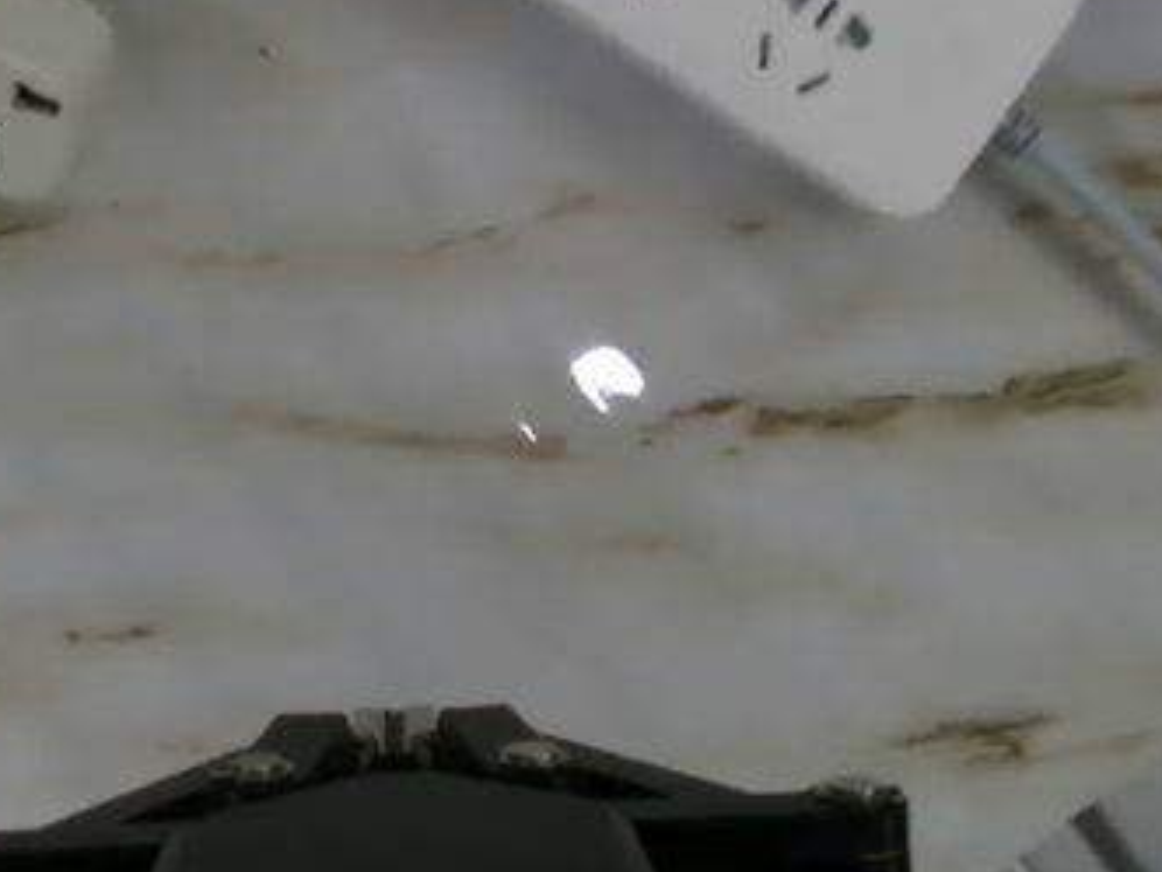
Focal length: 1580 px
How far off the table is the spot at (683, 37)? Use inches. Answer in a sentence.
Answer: It's 1.1 in up.
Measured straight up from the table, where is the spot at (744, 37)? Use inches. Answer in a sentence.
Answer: Its height is 1.1 in.
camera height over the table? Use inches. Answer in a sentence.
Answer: The camera is at 15.3 in.
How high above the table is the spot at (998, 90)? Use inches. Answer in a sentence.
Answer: Its height is 1.1 in.
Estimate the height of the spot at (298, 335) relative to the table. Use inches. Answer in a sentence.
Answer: Its height is 0.0 in.
